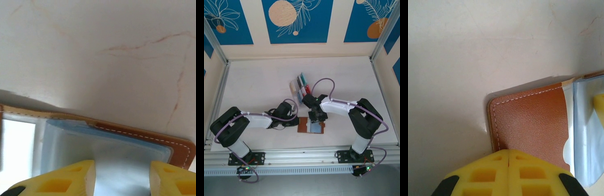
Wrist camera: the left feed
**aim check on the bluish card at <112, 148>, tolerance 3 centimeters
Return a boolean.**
True

